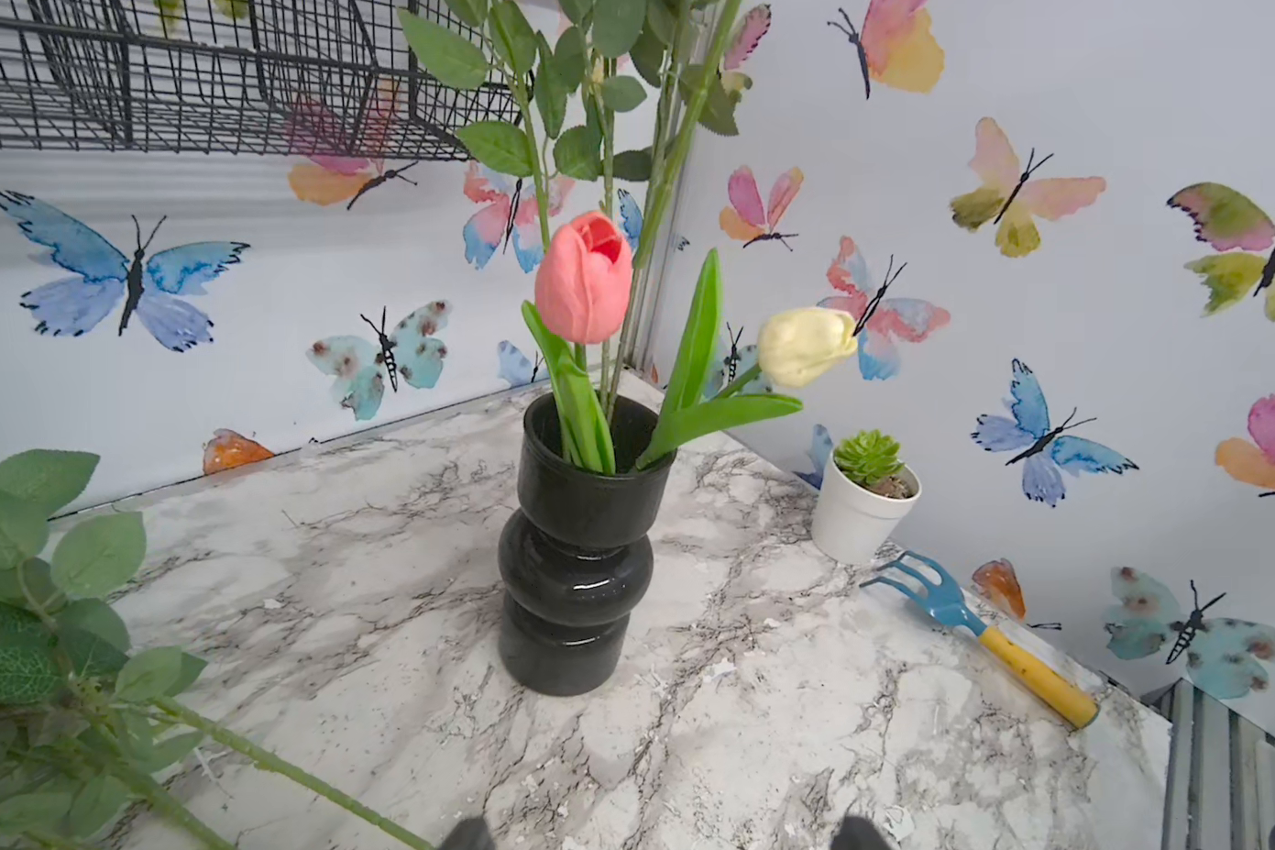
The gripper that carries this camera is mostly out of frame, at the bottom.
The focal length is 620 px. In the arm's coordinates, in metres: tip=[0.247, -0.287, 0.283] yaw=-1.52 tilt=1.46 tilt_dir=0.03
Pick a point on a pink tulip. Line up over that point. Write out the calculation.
Pink tulip: pixel (585, 278)
Where the gripper would land: below the picture
Error right in the picture ≈ -0.030 m
Error up in the picture ≈ 0.160 m
Picture right, in the arm's axes = (cos(yaw), sin(yaw)) = (cos(-1.52), sin(-1.52)) = (0.051, -0.999)
Picture up, in the arm's axes = (-sin(yaw), cos(yaw)) = (0.999, 0.051)
Move = error right × picture right + error up × picture up = -0.030 × (0.051, -0.999) + 0.160 × (0.999, 0.051) = (0.158, 0.038) m
Goal = tip + move = (0.247, -0.287) + (0.158, 0.038) = (0.405, -0.249) m
Distance to move = √(0.158² + 0.038²) = 0.163 m
Lined up before moving (within 0.02 m)? 0.163 ≥ 0.02, so no
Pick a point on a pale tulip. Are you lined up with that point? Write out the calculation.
Pale tulip: pixel (804, 346)
Where the gripper would land: below the picture
Error right in the picture ≈ 0.063 m
Error up in the picture ≈ 0.201 m
Picture right, in the arm's axes = (cos(yaw), sin(yaw)) = (cos(-1.52), sin(-1.52)) = (0.051, -0.999)
Picture up, in the arm's axes = (-sin(yaw), cos(yaw)) = (0.999, 0.051)
Move = error right × picture right + error up × picture up = 0.063 × (0.051, -0.999) + 0.201 × (0.999, 0.051) = (0.204, -0.053) m
Goal = tip + move = (0.247, -0.287) + (0.204, -0.053) = (0.451, -0.340) m
Distance to move = √(0.204² + (-0.053)²) = 0.211 m
Lined up (within 0.02 m)? 0.211 ≥ 0.02, so no
